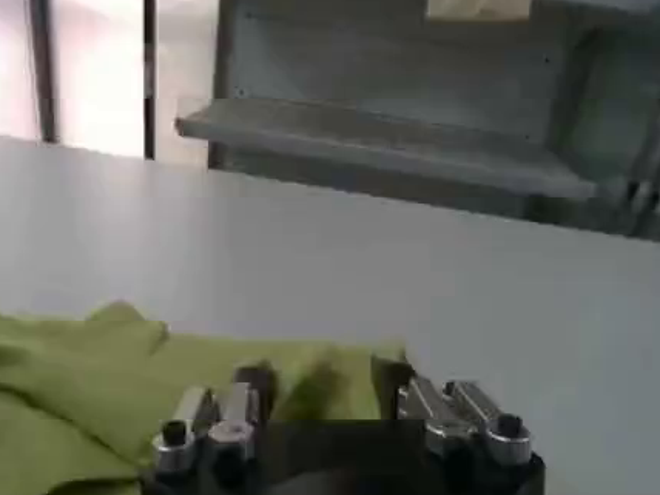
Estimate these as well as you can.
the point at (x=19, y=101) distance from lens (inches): 70.6
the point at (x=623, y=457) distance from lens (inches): 9.6
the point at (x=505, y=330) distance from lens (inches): 13.4
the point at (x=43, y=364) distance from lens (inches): 9.0
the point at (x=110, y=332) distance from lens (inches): 10.6
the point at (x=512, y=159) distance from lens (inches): 47.1
